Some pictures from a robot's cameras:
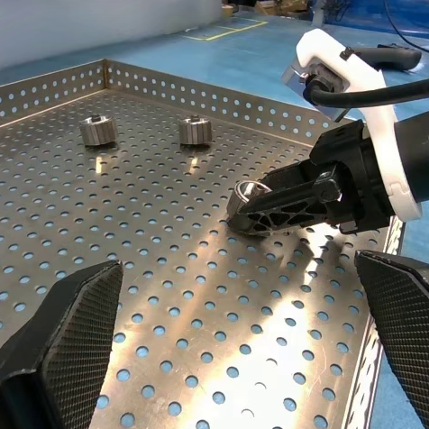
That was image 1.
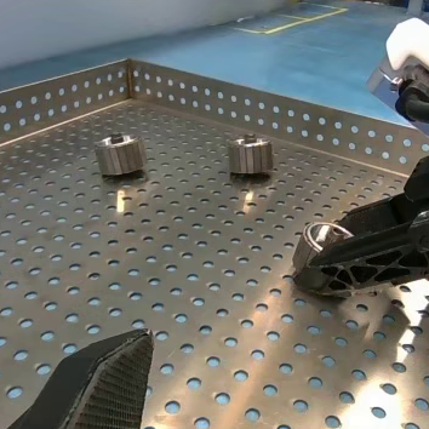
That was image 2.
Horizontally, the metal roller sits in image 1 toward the left.
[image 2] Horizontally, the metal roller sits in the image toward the left.
